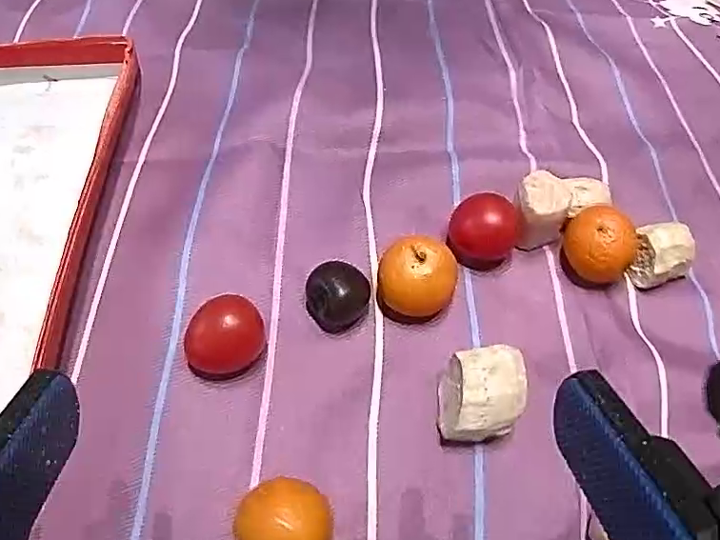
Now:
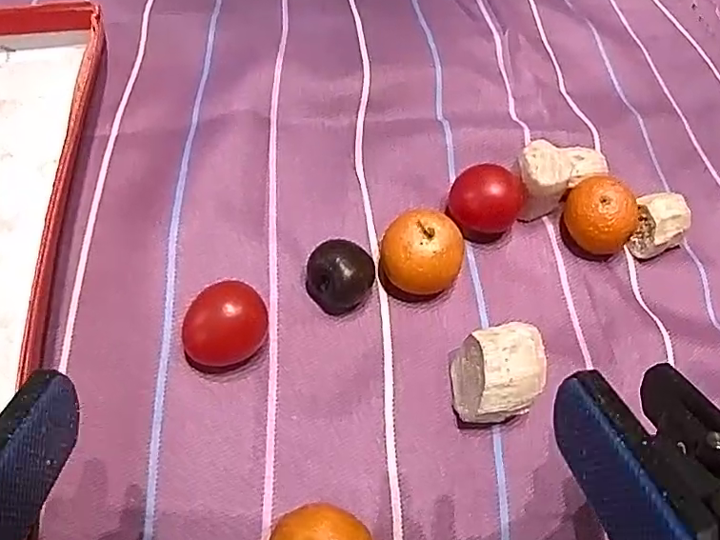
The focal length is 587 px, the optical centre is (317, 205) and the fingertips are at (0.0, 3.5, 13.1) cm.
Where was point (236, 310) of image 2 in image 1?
[234, 322]
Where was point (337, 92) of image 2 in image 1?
[351, 125]
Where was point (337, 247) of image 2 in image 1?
[334, 268]
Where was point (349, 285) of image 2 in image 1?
[342, 304]
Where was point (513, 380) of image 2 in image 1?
[490, 400]
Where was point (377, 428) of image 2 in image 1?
[361, 439]
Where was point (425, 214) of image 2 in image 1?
[419, 240]
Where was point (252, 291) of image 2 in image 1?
[251, 306]
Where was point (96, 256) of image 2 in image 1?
[115, 272]
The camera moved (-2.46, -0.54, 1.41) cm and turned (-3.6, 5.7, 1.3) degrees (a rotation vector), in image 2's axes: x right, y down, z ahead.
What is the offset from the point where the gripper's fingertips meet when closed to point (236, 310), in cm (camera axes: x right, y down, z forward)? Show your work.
Match in image 1: (234, 322)
Lens distortion: small
Corrected for the turn = (234, 322) rotated by (3.6, -5.7, -1.3) degrees = (177, 288)
Parallax in x = 177 - 236 = -59 px
Pixels from centre = 177 - 317 = -140 px
Depth = (focal length × move right - pixels from centre × move ahead) / parallax = (587 × (-2.46) - (-140) × 1.41) / (-59) = (-1444.02 - (-197.4)) / (-59) = -1246.62 / (-59) = 21.1 cm
Right of the camera = (x - centre x) × depth / focal length = (236 - 317) × 21.1 / 587 = -2.9 cm
Down from the camera = (y - centre y) × depth / focal length = (310 - 205) × 21.1 / 587 = 3.8 cm
Offset = (right, down, depth) - fingertips = (-2.9, 3.8, 21.1) - (0.0, 3.5, 13.1) = (-2.9, 0.3, 8.0) cm
Would closing now pinch that exact spot? no
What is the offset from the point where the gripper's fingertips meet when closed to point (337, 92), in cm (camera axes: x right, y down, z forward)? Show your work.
Match in image 1: (351, 125)
Lens distortion: small
Corrected for the turn = (351, 125) rotated by (3.6, -5.7, -1.3) degrees = (290, 87)
Parallax in x = 290 - 337 = -47 px
Pixels from centre = 290 - 317 = -27 px
Depth = (focal length × move right - pixels from centre × move ahead) / parallax = (587 × (-2.46) - (-27) × 1.41) / (-47) = (-1444.02 - (-38.07)) / (-47) = -1405.95 / (-47) = 29.9 cm
Right of the camera = (x - centre x) × depth / focal length = (337 - 317) × 29.9 / 587 = 1.0 cm
Down from the camera = (y - centre y) × depth / focal length = (92 - 205) × 29.9 / 587 = -5.8 cm
Offset = (right, down, depth) - fingertips = (1.0, -5.8, 29.9) - (0.0, 3.5, 13.1) = (1.0, -9.3, 16.8) cm
Would closing now pinch that exact spot? no
